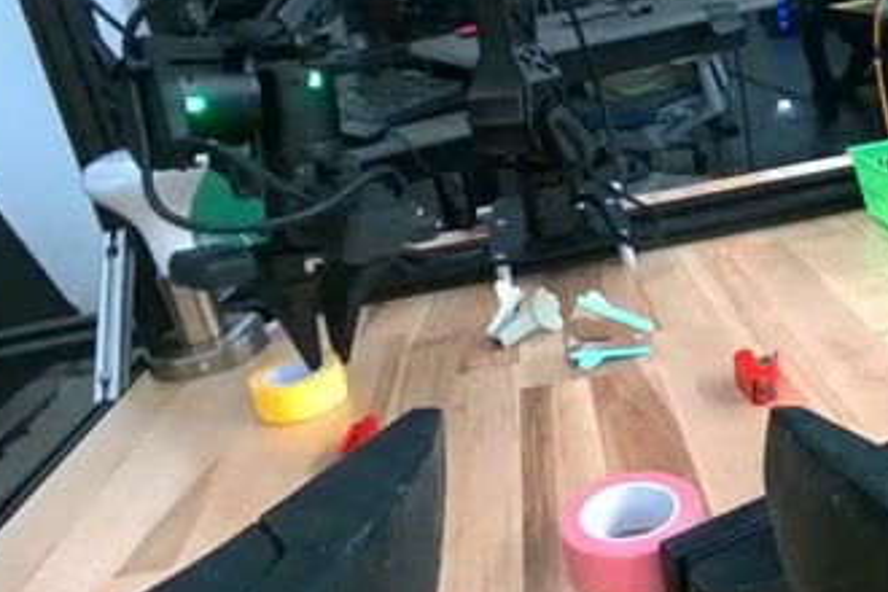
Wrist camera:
> How far left or right should I steer the arm to line up with the pink tape? (Unit: centimeters) No need to be exact. Tell me briefly.
Roughly 3 centimetres right.
> How far do you have to raise or lower the gripper, in its own frame, to point straight at the pink tape? (Unit: centimeters) No need to be exact. Answer in a sentence.
Nudge it 16 centimetres down.
> Tool tip moves 50 centimetres along its heading. Still short of the pink tape afterwards?
Nope.
